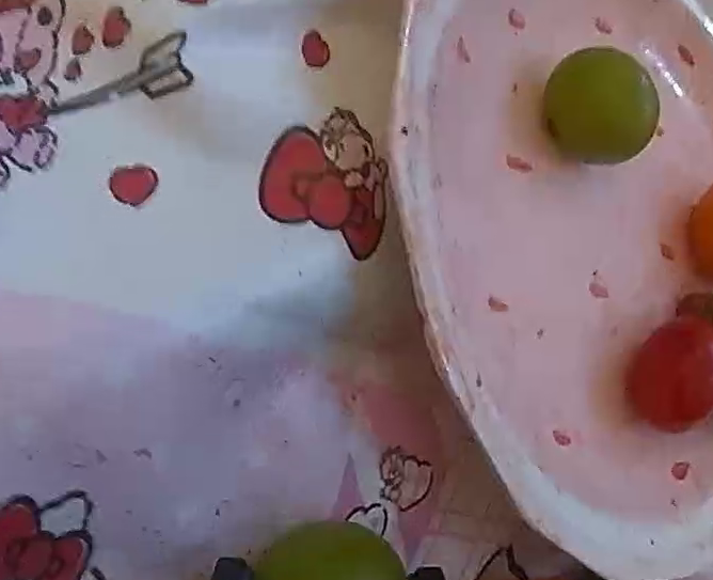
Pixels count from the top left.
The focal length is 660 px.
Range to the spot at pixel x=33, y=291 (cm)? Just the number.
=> 9.3
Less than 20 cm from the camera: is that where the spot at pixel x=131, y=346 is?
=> yep
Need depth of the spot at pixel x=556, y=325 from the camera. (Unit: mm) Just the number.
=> 169
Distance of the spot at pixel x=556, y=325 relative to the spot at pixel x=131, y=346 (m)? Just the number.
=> 0.112
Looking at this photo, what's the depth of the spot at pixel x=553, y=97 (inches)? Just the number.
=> 6.5
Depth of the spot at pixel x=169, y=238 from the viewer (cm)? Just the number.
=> 10.9
